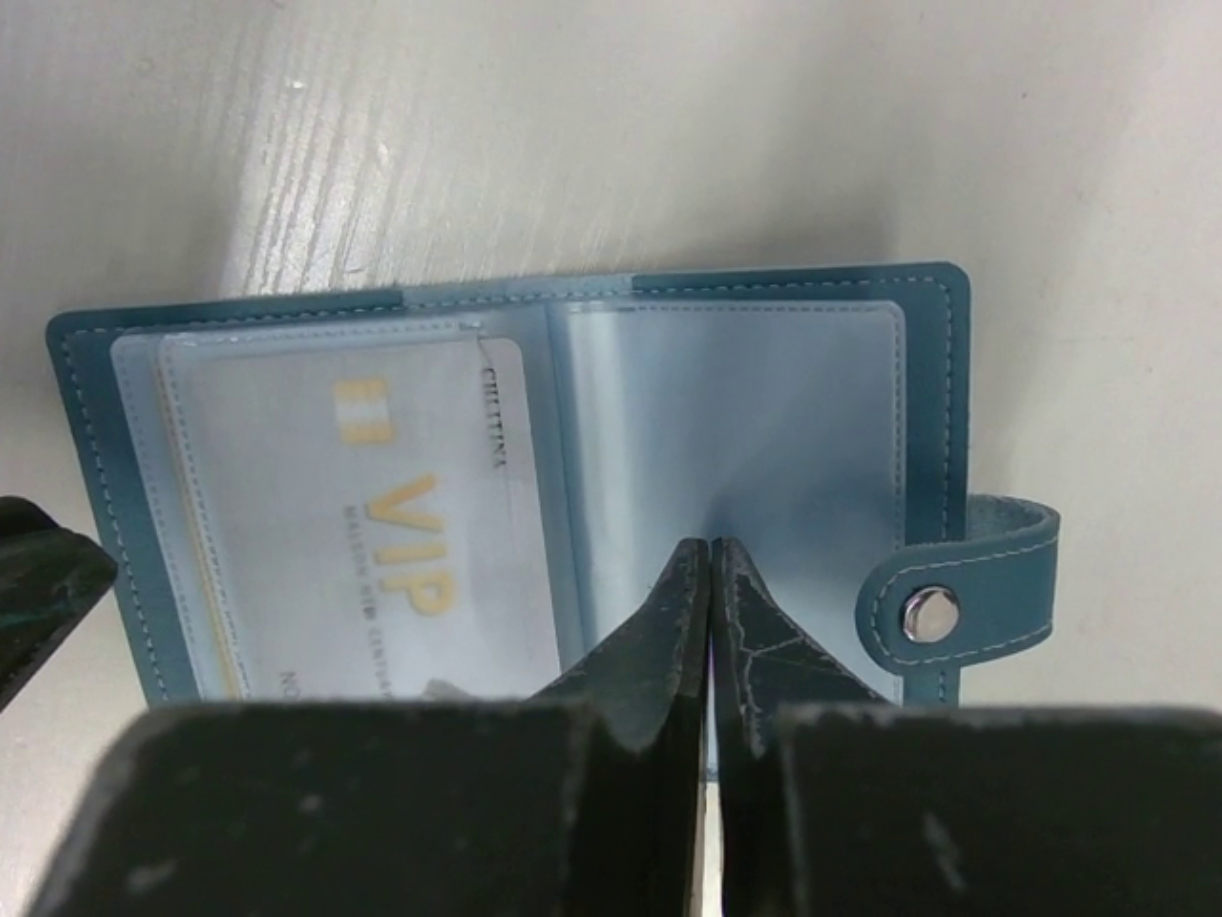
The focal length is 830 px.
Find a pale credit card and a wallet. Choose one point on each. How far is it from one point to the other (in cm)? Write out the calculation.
Pale credit card: at (348, 434), depth ~ 14.0 cm
Wallet: at (403, 472), depth ~ 14.3 cm
Offset in the image plane ~ 1.1 cm
Depth offset = 14.3 - 14.0 = 0.3 cm
Straight-line distance = sqrt(offset in the image plane**2 + depth offset**2) = sqrt(1.1**2 + 0.3**2) = 1.1 cm
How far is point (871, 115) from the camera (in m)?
0.156
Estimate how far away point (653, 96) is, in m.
0.148
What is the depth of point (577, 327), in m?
0.145
